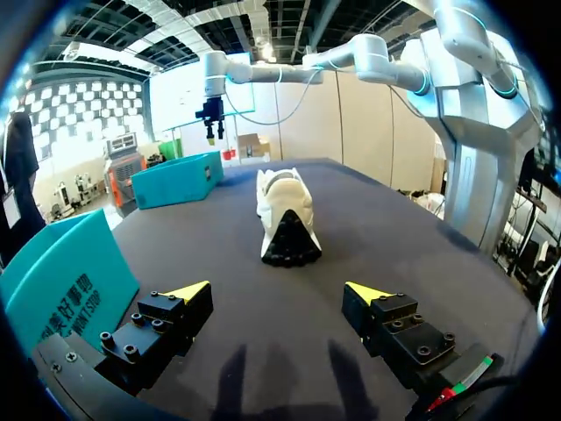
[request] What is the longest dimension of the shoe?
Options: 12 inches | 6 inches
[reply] 6 inches
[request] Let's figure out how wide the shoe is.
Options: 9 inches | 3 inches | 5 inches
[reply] 3 inches
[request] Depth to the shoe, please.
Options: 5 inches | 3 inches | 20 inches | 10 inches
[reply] 10 inches
